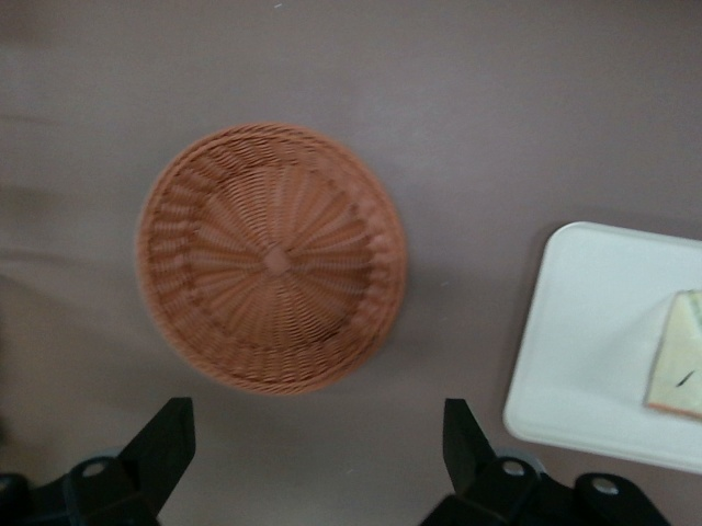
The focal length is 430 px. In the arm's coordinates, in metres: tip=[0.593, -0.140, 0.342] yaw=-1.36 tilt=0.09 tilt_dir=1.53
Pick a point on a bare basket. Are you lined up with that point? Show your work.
Bare basket: at (270, 259)
Spot straight below the gripper: (367, 273)
Gap right in the image: about -0.114 m
Gap up in the image: about 0.016 m
Image right, in the arm's axes = (cos(yaw), sin(yaw)) = (cos(-1.36), sin(-1.36)) = (0.209, -0.978)
Image up, in the arm's axes = (-sin(yaw), cos(yaw)) = (0.978, 0.209)
Move = gap right * image right + gap up * image up = -0.114 * (0.209, -0.978) + 0.016 * (0.978, 0.209) = (-0.008, 0.115) m
Target = tip + move = (0.593, -0.140) + (-0.008, 0.115) = (0.585, -0.025) m
Distance to move = sqrt((-0.008)^2 + 0.115^2) = 0.115 m
Lined up (within 0.02 m)? 0.115 >= 0.02, so no
